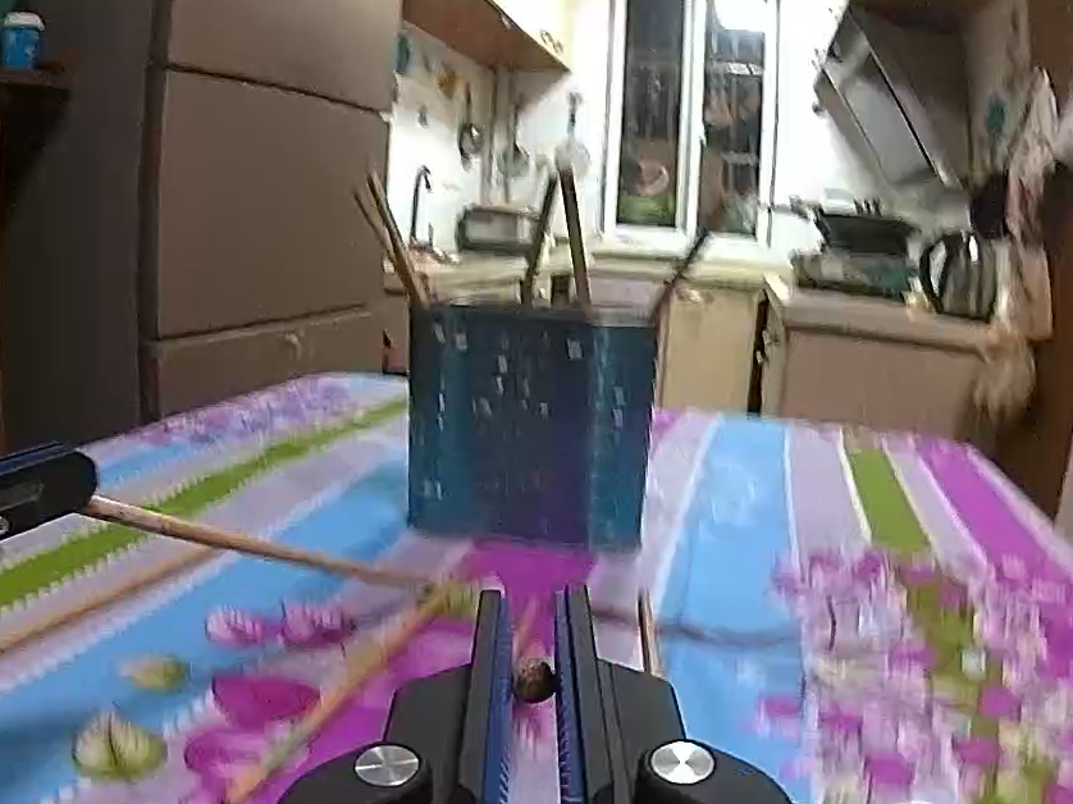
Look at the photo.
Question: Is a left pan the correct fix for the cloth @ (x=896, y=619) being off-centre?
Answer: no

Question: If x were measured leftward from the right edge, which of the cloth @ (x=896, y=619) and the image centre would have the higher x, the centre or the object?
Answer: the centre

